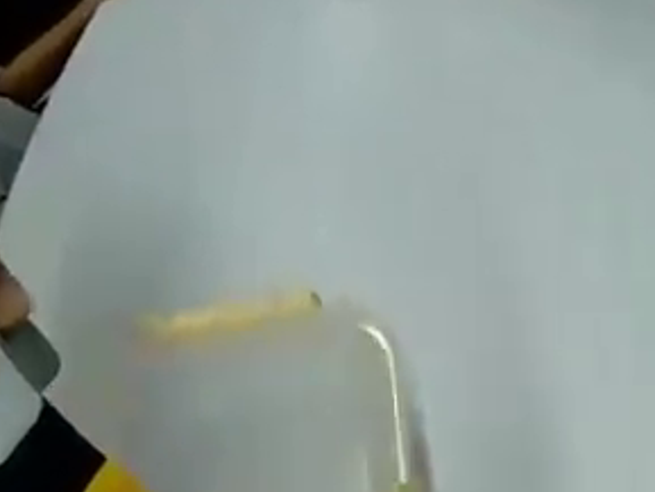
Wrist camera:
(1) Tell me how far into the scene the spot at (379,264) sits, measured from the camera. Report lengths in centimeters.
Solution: about 23.5 cm
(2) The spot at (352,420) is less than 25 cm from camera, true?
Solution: yes
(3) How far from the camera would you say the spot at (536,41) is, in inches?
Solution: about 12.2 in
